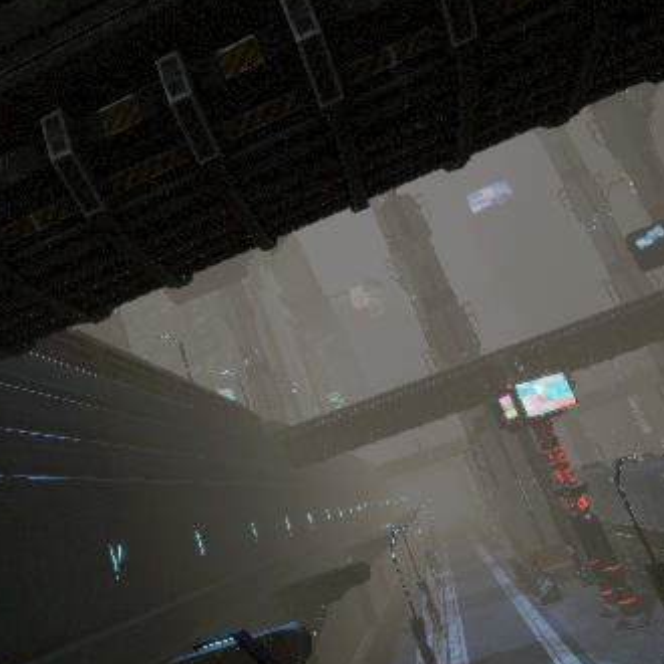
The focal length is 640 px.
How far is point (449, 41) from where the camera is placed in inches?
253

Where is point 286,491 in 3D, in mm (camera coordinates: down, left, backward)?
(8146, 2434, -32178)

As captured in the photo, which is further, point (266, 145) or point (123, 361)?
point (123, 361)

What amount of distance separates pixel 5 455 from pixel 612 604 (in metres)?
24.1

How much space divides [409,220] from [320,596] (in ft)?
102

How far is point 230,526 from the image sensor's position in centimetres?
2233

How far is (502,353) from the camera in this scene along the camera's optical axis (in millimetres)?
35386

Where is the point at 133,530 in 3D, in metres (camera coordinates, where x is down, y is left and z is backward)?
(4.89, 4.91, -15.14)

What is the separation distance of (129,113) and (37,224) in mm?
1543

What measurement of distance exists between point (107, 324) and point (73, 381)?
99.9 feet

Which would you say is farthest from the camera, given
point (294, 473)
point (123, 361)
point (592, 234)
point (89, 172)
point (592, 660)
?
point (592, 234)

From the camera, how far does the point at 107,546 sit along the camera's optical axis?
44.8 ft

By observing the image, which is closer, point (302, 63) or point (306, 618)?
point (302, 63)

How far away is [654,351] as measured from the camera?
5390 cm

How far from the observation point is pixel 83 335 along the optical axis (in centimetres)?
1832

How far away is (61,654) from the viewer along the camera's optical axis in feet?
34.0

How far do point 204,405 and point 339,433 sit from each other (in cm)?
1138

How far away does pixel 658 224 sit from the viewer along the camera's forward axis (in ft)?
108

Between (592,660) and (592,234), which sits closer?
(592,660)

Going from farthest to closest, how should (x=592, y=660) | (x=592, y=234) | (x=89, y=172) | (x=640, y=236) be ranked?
(x=592, y=234) > (x=640, y=236) > (x=592, y=660) > (x=89, y=172)

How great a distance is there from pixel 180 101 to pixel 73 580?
979 cm

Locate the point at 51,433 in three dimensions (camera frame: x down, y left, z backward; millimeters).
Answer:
(2199, 6083, -13164)

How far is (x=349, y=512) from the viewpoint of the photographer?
52.7 m
